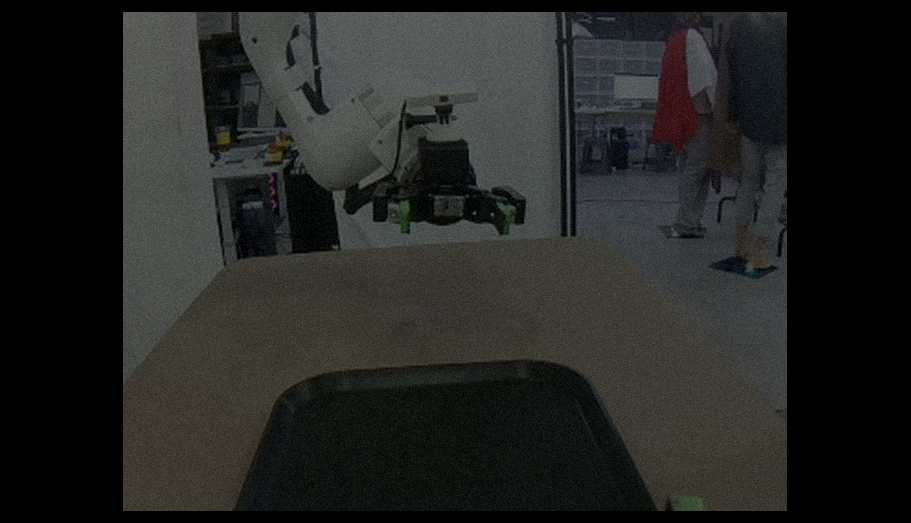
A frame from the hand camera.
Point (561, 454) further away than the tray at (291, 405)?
no

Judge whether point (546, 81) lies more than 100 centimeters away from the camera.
yes

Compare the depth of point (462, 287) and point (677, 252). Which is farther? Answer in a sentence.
My answer is point (677, 252).

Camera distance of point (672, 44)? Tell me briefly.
Approximately 409.7 centimeters.

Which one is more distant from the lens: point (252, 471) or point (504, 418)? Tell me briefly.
Point (504, 418), I'd say.

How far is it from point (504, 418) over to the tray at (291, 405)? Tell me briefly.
~18.0 centimeters

